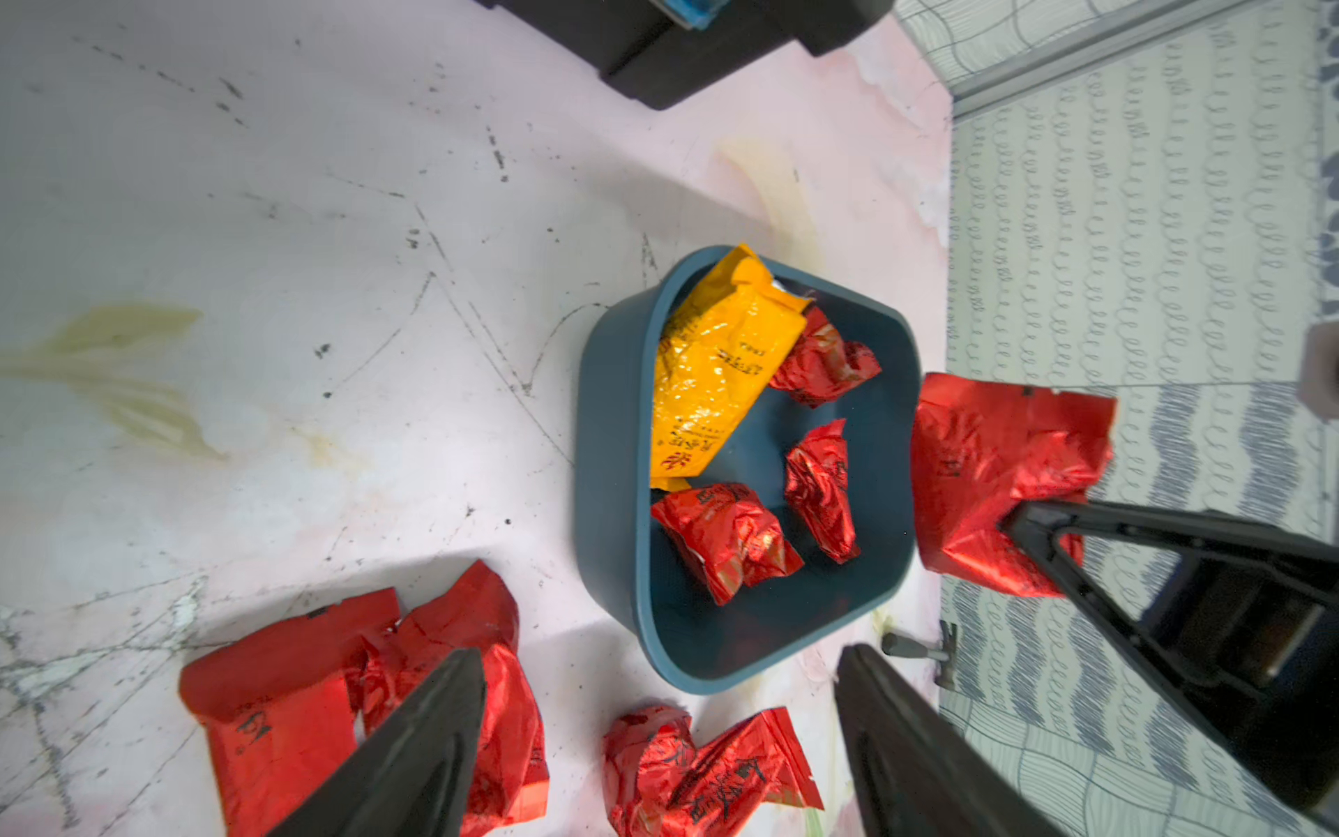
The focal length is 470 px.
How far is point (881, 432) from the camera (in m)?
0.333
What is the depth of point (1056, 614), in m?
0.514
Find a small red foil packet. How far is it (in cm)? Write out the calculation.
Position in the image: (816, 463)
Edges: (785, 497), (847, 490)
Size in the image = sqrt((847 - 785)^2 + (497 - 490)^2) = 62 px
Actual size ≈ 3.9 cm
Depth = focal length * actual size / size in the image = 470 * 3.9 / 62 = 29.6 cm
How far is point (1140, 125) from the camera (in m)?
0.479
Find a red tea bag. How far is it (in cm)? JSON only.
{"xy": [685, 803], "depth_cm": 24.9}
